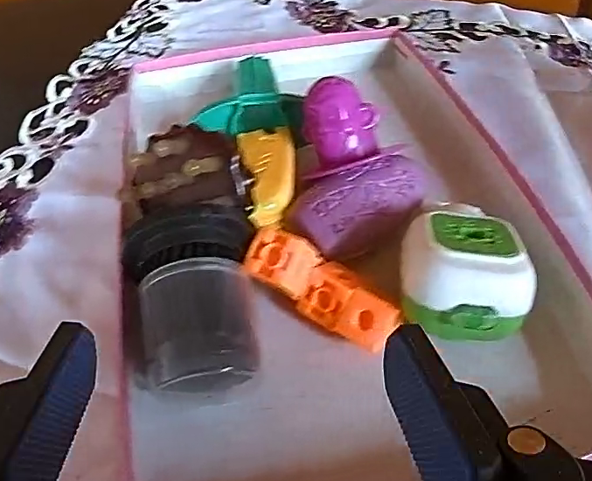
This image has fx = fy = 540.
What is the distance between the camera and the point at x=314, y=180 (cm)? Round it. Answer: 25 cm
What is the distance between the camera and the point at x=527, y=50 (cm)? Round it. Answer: 40 cm
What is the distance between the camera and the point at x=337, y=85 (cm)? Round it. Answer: 26 cm
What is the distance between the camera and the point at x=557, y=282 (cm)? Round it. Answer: 22 cm
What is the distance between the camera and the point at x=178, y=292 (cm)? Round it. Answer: 19 cm
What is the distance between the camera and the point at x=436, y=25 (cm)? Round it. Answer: 43 cm
